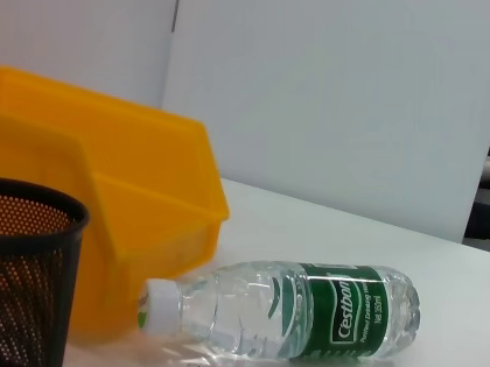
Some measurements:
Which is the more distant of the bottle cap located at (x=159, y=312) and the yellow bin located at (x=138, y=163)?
I'd go with the yellow bin.
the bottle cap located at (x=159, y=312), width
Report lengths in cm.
My estimate is 2.3 centimeters.
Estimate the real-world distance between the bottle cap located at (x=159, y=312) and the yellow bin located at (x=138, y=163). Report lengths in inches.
It comes to 6.4 inches.
